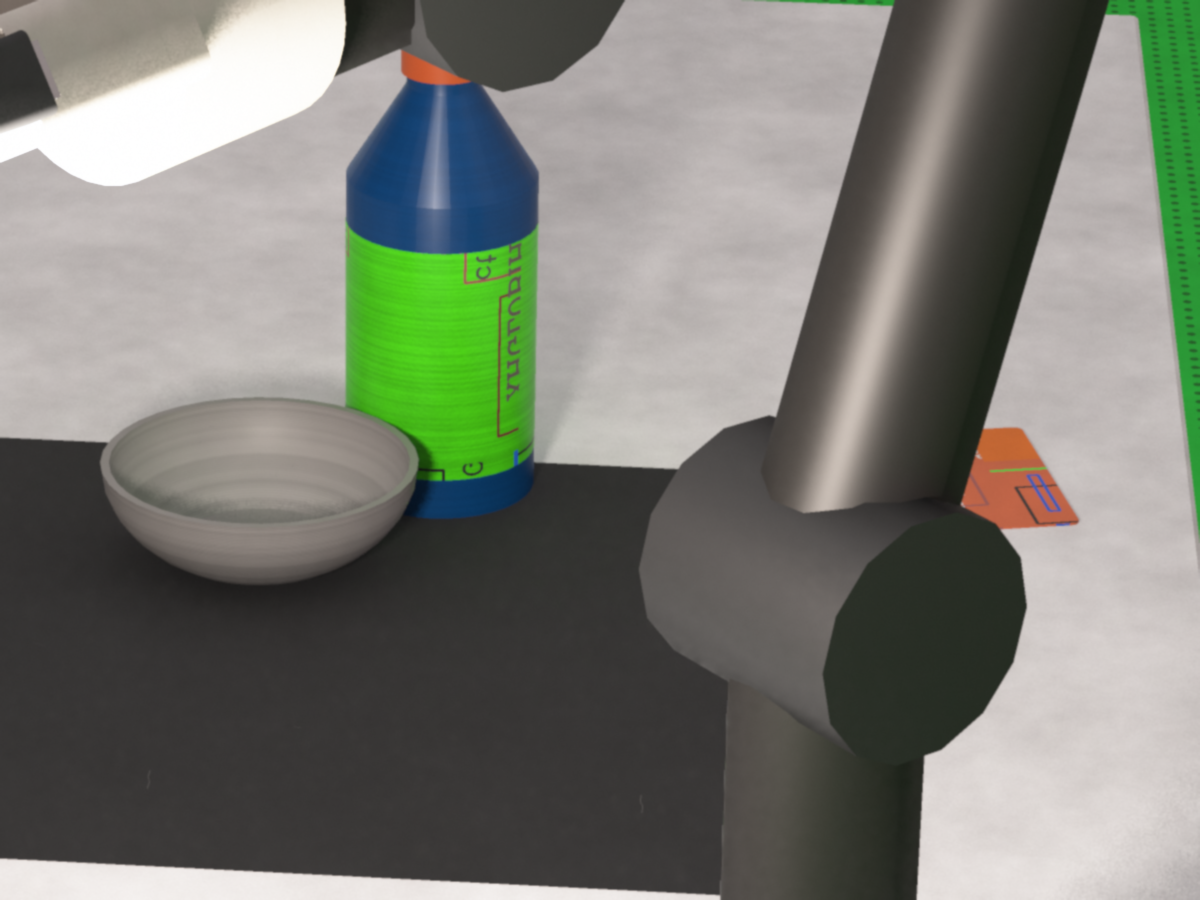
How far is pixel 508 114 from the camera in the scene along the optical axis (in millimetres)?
2195

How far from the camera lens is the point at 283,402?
1.81 m

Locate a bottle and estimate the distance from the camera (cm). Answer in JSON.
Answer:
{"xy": [445, 291], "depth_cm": 177.7}

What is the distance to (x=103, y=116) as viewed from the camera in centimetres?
110.5

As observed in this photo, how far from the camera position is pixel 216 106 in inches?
45.40

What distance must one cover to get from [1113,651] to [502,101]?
573mm

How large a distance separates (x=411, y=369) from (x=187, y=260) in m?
0.27

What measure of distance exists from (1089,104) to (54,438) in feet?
1.85

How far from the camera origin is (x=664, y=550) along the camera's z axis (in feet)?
4.28

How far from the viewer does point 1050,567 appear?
1.79m

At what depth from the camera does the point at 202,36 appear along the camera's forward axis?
1127mm

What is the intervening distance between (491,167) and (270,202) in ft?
1.10

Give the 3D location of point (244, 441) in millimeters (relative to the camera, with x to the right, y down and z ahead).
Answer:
(-127, -3, 1816)

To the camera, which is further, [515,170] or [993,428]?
[993,428]

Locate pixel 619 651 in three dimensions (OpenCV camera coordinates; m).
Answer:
(0.007, 0.068, 1.718)

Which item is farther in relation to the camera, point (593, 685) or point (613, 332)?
point (613, 332)

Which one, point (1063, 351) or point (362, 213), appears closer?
point (362, 213)

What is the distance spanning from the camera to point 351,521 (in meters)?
1.73
